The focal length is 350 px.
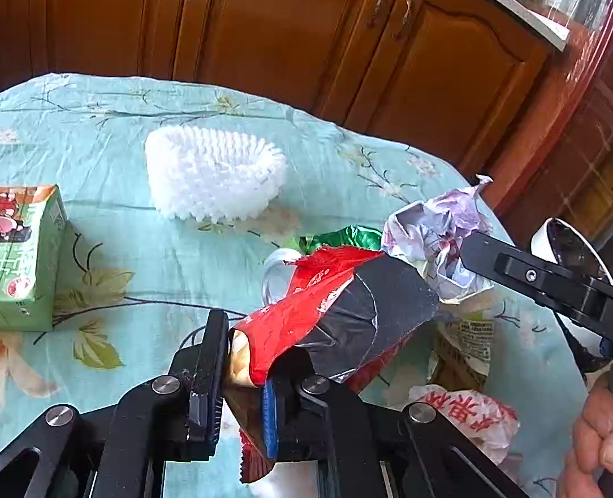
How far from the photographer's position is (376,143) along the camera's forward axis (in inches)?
18.04

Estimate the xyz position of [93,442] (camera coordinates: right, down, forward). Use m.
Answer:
(-0.043, 0.043, 0.056)

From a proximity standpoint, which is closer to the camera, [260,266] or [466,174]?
[260,266]

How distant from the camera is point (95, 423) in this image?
0.061 m

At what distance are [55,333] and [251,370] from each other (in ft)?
0.409

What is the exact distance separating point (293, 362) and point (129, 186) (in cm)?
19.5

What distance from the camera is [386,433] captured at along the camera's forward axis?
0.228ft

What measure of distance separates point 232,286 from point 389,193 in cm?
19.2

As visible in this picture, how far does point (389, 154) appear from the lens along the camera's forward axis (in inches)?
15.17

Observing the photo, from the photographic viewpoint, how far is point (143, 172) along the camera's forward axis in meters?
0.236

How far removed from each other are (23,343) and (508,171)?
43.40 inches

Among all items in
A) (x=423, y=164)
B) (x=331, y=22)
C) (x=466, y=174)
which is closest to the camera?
(x=423, y=164)

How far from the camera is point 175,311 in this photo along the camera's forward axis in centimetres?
17.9

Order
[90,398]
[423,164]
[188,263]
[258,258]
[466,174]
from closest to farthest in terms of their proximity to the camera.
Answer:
[90,398]
[188,263]
[258,258]
[423,164]
[466,174]

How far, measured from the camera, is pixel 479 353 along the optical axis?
195 millimetres

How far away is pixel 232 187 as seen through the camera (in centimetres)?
20.1

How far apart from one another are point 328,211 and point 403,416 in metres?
0.219

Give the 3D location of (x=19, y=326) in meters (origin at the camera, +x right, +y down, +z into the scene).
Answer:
(-0.139, 0.042, 0.127)

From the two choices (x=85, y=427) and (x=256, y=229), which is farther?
(x=256, y=229)

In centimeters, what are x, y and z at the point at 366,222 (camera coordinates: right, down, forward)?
(5.1, -2.2, 28.8)

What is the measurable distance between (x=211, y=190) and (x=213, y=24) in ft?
2.226

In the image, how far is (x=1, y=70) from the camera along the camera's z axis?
2.092 feet

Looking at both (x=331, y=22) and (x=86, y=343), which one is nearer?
(x=86, y=343)
